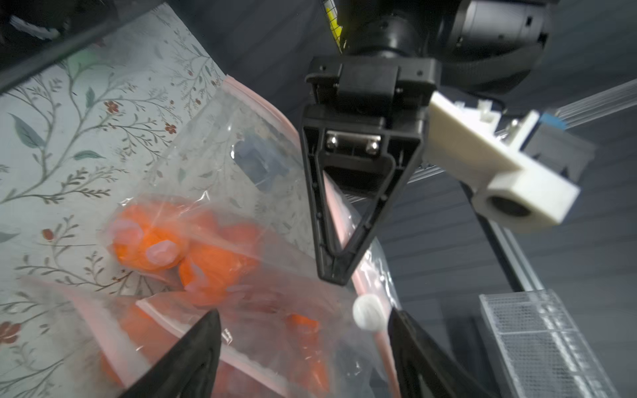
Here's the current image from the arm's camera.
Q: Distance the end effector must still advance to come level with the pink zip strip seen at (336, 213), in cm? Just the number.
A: 5.1
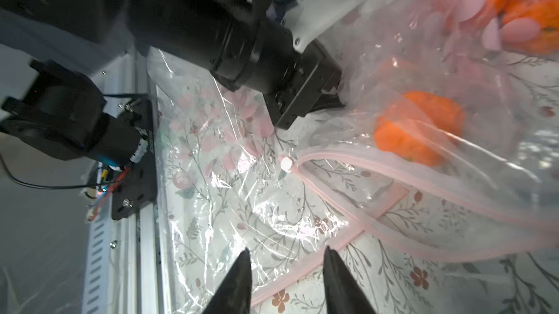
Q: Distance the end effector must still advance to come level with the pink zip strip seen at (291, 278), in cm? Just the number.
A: 6.3
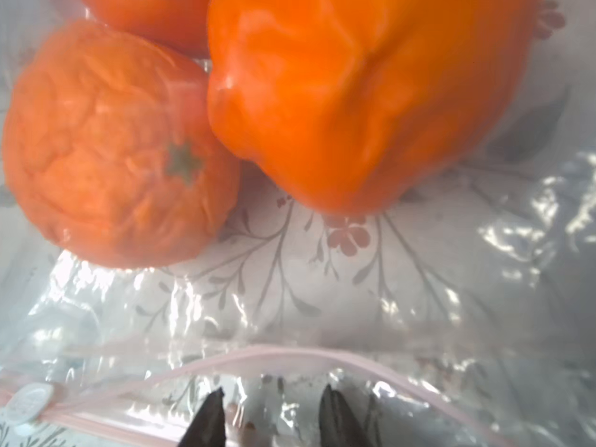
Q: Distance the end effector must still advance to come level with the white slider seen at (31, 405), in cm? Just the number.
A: 2.3
